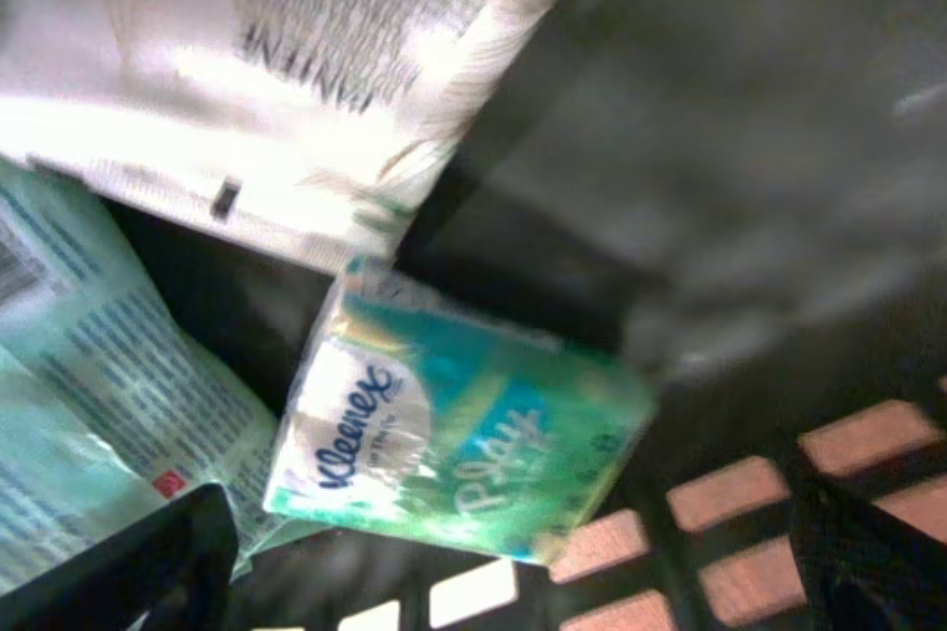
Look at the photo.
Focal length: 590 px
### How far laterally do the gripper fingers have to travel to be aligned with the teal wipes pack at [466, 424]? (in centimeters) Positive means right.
-1.0

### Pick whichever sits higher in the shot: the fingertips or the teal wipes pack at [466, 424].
the teal wipes pack at [466, 424]

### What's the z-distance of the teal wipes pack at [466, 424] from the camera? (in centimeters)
12.2

